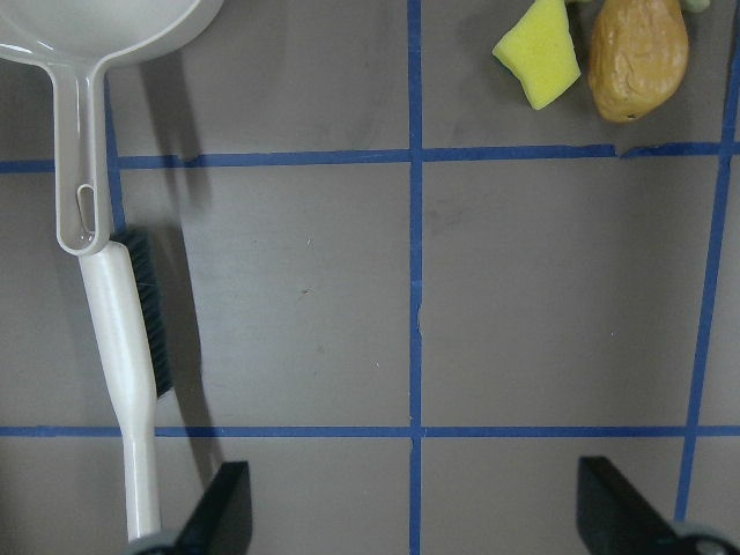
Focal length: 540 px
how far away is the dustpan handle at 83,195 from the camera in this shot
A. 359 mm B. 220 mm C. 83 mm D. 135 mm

A. 359 mm

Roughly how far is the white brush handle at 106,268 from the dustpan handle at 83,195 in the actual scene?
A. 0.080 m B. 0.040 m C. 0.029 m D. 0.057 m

D. 0.057 m

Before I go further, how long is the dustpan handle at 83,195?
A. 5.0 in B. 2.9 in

A. 5.0 in

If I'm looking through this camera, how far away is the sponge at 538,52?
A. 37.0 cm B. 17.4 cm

A. 37.0 cm

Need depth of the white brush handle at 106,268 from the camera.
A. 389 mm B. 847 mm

A. 389 mm

